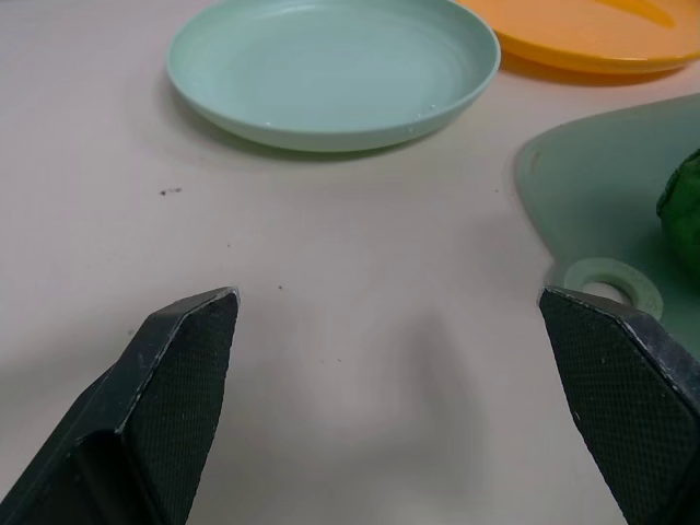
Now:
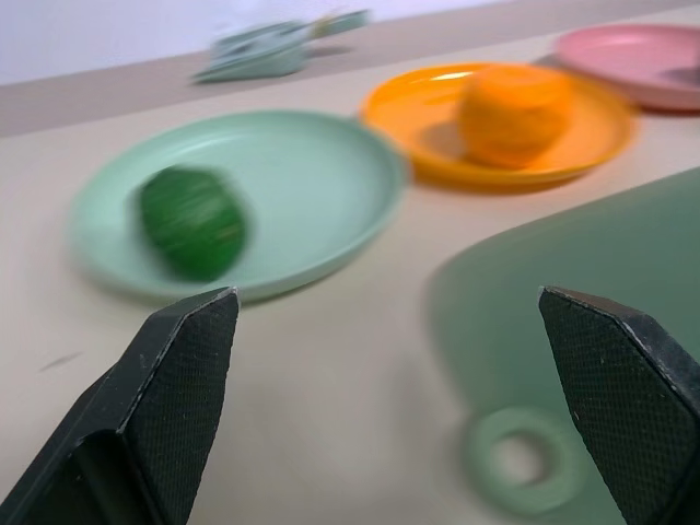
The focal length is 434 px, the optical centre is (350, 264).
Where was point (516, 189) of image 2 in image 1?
[603, 80]
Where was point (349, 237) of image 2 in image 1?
[432, 109]
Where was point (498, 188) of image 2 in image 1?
[583, 77]
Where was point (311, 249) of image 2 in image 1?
[394, 117]
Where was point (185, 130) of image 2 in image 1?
out of view
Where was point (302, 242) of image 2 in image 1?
[385, 110]
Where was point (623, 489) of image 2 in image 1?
on the gripper
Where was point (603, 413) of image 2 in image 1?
on the gripper
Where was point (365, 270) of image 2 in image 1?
[449, 140]
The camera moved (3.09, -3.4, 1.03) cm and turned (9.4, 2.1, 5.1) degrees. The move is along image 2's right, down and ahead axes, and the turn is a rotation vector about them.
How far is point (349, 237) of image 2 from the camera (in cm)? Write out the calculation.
Same point in image 1: (432, 109)
Lens distortion: small
Without the rotation = (432, 109) rotated by (-9.4, -2.1, -5.1) degrees = (402, 180)
Disparity in y = 180 - 237 = -57 px
Pixels from centre = 180 - 264 = -84 px
Depth = (focal length * move down - pixels from centre * move ahead) / disparity = (434 * (-3.4) - (-84) * 1.03) / (-57) = (-1475.6 - (-86.52)) / (-57) = -1389.08 / (-57) = 24.4 cm
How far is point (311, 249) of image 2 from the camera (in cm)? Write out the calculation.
Same point in image 1: (394, 117)
Lens distortion: small
Without the rotation = (394, 117) rotated by (-9.4, -2.1, -5.1) degrees = (367, 191)
Disparity in y = 191 - 249 = -58 px
Pixels from centre = 191 - 264 = -73 px
Depth = (focal length * move down - pixels from centre * move ahead) / disparity = (434 * (-3.4) - (-73) * 1.03) / (-58) = (-1475.6 - (-75.19)) / (-58) = -1400.41 / (-58) = 24.1 cm
